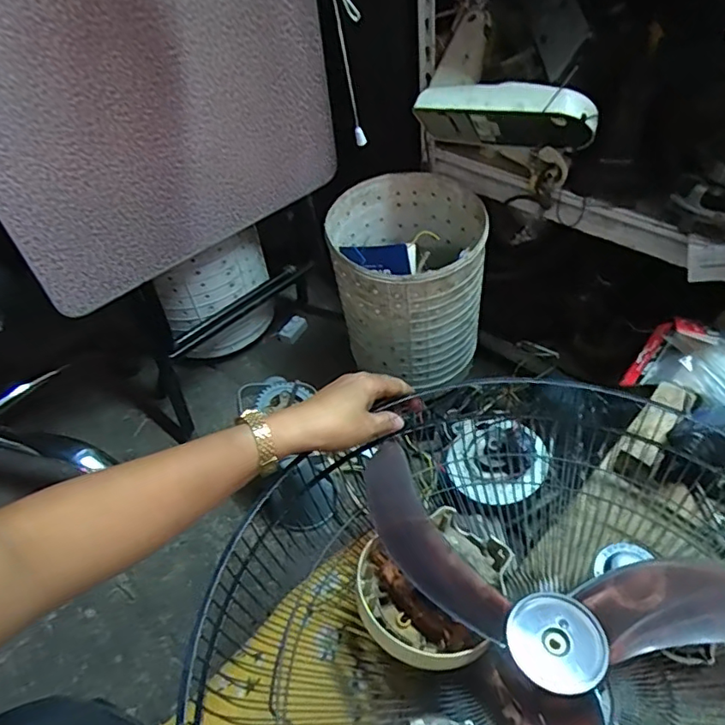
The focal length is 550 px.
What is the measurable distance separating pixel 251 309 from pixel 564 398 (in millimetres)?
627

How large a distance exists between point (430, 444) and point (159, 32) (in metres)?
0.775

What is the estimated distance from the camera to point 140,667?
31.88 inches

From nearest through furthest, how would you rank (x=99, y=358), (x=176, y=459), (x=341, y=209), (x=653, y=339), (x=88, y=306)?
(x=176, y=459) < (x=653, y=339) < (x=88, y=306) < (x=341, y=209) < (x=99, y=358)

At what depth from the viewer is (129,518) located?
40.4 cm

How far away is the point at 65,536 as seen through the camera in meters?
0.385

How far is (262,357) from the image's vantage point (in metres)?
1.268

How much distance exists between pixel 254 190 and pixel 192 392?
45.1 centimetres

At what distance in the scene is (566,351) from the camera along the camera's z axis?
1033mm

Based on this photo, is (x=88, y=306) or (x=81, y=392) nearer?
(x=88, y=306)

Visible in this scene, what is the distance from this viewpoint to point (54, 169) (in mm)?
725

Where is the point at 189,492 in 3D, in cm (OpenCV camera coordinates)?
(-13.4, 10.1, 42.7)

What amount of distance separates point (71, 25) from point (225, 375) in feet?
2.313

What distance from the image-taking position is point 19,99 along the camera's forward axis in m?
0.658

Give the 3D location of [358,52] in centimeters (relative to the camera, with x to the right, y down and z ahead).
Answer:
(-0.6, -44.9, 79.7)

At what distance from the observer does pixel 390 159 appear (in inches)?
37.85

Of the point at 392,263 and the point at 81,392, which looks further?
the point at 81,392

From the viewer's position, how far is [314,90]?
96.4 cm

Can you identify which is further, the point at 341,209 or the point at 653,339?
the point at 341,209

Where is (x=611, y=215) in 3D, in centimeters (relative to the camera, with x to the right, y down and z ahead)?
(36.0, -21.3, 79.5)

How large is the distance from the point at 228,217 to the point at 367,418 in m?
0.614

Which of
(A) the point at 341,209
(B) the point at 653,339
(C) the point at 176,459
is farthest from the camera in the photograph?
(A) the point at 341,209

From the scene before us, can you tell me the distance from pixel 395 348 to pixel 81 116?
562 millimetres
